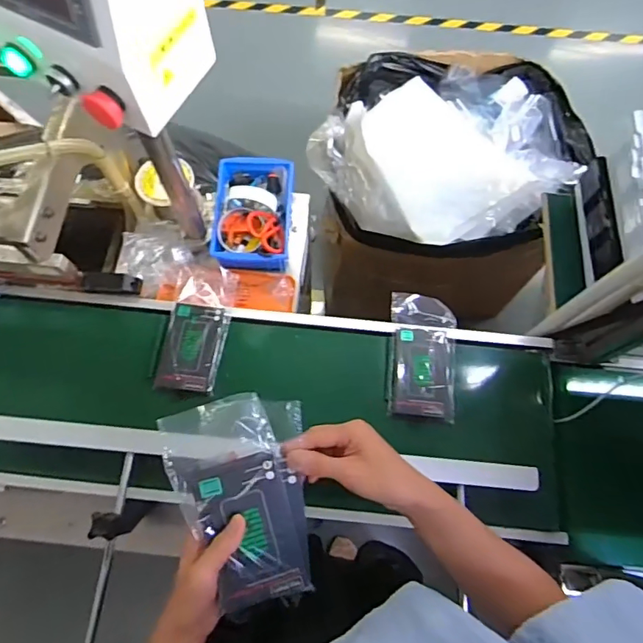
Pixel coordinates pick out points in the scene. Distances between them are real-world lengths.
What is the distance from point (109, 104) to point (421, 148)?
0.762m

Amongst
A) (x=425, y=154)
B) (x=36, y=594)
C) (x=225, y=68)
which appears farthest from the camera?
(x=225, y=68)

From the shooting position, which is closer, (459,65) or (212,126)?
(459,65)

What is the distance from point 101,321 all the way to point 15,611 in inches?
42.77

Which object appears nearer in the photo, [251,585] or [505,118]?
[251,585]

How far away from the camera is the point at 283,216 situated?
2.868ft

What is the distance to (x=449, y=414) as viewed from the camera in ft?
2.322

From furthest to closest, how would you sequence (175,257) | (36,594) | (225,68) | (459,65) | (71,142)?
(225,68) > (36,594) > (459,65) > (175,257) > (71,142)

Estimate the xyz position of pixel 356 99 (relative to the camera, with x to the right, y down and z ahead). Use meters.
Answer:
(0.087, -0.551, 1.225)

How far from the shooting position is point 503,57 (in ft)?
3.991

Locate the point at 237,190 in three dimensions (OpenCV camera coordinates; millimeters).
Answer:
(-148, -230, 869)

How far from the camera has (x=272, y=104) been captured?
2352mm

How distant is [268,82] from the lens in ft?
7.496

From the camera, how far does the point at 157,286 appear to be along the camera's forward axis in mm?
849

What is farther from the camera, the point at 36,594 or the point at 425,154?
the point at 36,594

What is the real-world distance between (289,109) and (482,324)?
4.590ft

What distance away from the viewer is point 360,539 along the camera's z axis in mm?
1318

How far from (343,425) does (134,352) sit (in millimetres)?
428

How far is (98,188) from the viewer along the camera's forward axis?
874 millimetres

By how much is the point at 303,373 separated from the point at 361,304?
0.490 metres

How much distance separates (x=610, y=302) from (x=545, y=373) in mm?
137

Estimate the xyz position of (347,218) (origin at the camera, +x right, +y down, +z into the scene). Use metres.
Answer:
(0.057, -0.224, 1.074)

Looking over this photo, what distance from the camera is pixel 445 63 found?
1.221 m
